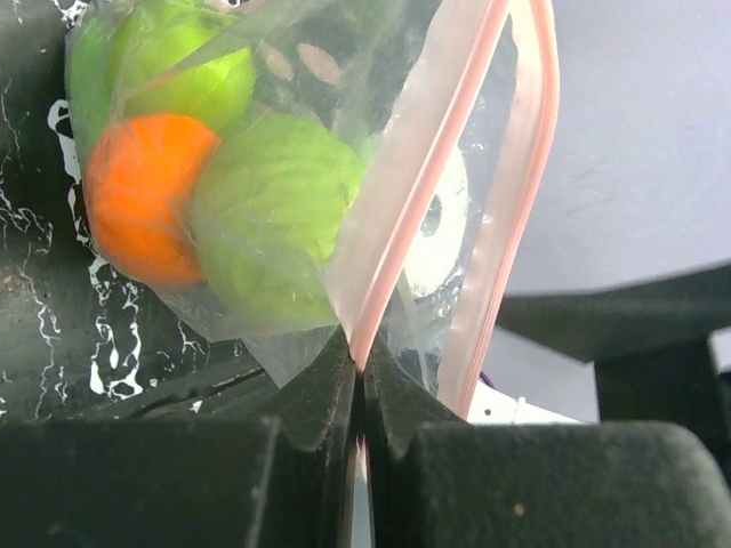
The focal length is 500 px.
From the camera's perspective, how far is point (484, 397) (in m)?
0.533

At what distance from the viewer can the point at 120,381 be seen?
0.371 metres

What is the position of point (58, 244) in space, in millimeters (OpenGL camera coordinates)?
(-201, 19, -321)

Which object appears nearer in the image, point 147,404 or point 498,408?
point 147,404

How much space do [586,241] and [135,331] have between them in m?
0.594

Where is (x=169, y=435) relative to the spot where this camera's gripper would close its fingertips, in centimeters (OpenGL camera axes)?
(-1.1, 0.8, 11.6)

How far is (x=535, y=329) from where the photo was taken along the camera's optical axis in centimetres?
19.8

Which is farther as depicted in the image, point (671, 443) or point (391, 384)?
point (391, 384)

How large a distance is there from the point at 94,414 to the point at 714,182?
708mm

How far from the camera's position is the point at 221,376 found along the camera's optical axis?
0.453m

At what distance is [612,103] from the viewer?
64.8 cm

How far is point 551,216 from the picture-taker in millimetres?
720

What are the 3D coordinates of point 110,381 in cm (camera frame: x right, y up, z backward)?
(-19.0, -8.0, -36.4)

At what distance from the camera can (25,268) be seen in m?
0.307

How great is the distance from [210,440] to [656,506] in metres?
0.029

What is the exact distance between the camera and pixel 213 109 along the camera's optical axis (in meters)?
0.232

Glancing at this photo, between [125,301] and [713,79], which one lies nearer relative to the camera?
[125,301]

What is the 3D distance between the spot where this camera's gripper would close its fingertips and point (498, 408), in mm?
430

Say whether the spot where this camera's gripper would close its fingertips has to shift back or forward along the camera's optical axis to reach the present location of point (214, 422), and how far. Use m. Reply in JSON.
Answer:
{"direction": "back", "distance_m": 0.115}

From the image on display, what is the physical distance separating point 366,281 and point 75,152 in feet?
0.915

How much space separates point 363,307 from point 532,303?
0.299 ft

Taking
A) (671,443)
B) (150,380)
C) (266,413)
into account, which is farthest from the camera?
(150,380)

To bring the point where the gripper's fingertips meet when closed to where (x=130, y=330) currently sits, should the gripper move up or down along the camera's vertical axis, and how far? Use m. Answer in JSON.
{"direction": "down", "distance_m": 0.024}

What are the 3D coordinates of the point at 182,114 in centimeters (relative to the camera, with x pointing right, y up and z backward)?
(-8.7, 7.5, -23.3)

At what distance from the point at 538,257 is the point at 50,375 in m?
0.634

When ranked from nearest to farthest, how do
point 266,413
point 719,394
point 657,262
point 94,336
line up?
point 266,413 < point 719,394 < point 94,336 < point 657,262

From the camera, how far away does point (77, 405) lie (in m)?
0.347
